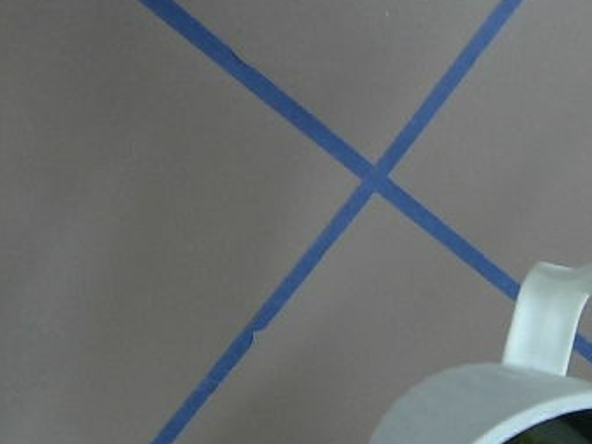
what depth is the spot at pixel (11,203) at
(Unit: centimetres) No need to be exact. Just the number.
38
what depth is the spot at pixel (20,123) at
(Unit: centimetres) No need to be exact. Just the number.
37
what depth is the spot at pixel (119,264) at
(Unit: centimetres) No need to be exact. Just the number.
40
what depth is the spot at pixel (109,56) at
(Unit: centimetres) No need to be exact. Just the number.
37
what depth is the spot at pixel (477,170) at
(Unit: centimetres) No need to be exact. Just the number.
44
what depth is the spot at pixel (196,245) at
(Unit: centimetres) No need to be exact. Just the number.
41
